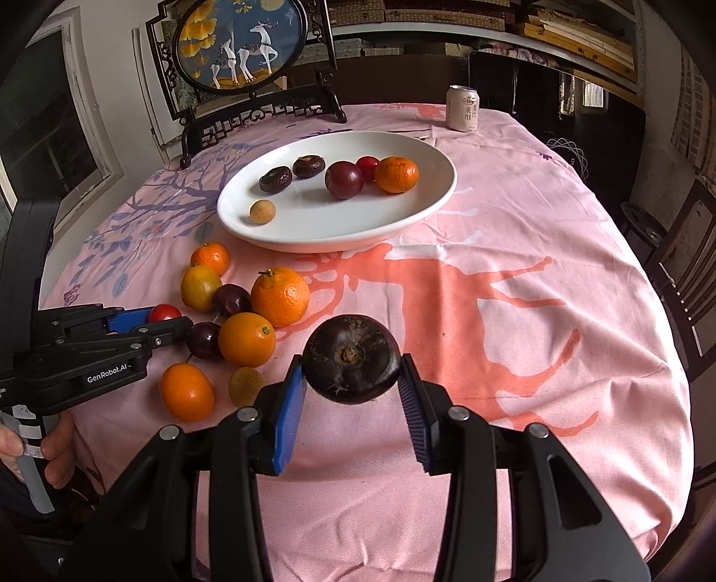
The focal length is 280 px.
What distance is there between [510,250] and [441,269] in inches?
2.76

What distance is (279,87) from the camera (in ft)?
3.34

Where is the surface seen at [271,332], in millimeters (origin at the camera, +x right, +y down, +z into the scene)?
(-50, 25, 161)

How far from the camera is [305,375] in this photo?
0.358 feet

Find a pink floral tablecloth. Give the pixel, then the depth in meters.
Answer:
(514, 250), 0.208 meters

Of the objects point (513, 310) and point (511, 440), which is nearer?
point (511, 440)

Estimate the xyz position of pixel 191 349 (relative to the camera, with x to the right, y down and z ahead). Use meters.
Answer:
(-0.109, 0.038, 0.159)

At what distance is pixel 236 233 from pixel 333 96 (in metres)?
0.48

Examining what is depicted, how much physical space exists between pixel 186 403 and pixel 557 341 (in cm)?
23.7

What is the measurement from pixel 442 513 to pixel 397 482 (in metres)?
0.03

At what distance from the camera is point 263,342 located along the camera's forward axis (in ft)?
0.51

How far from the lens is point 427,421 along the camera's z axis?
0.07 metres

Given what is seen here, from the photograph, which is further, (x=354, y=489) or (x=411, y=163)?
(x=411, y=163)

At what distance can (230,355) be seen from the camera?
0.496 ft

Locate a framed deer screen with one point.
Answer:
[240, 45]

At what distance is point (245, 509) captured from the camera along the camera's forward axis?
0.133ft

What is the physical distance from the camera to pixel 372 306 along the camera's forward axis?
191mm

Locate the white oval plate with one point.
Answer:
(402, 224)

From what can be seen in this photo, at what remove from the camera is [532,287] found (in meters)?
0.18
